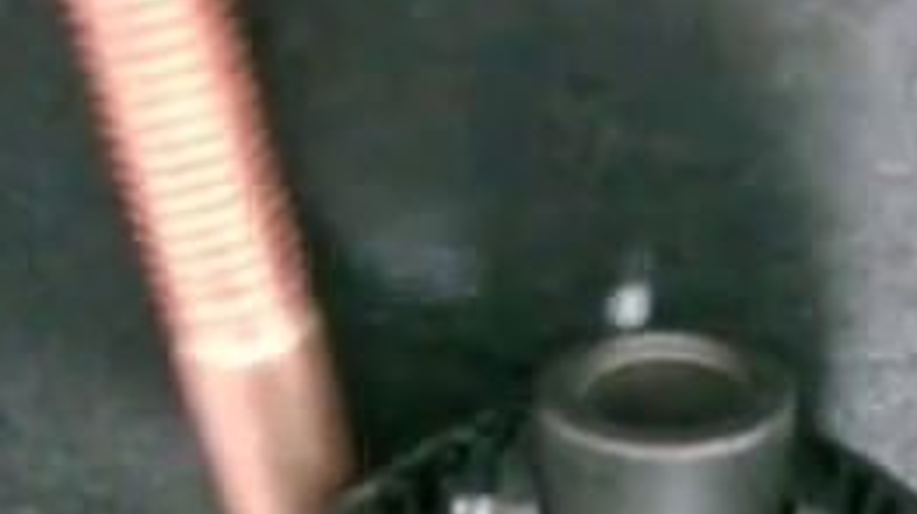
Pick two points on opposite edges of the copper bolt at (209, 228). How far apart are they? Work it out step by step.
Real size ≈ 1.2 cm
Edge pixels: (140, 249), (287, 206)
Size in pixels = √((287 - 140)² + (249 - 206)²) = 153 px
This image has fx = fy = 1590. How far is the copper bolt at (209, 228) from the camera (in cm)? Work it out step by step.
Depth = focal length × real size / size in pixels = 1590 × 1.2 / 153 = 12.5 cm
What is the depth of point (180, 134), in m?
0.12
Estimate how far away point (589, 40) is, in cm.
12.4
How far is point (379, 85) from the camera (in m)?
0.13
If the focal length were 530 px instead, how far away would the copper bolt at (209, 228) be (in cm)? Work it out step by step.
Depth = focal length × real size / size in pixels = 530 × 1.2 / 153 = 4.2 cm
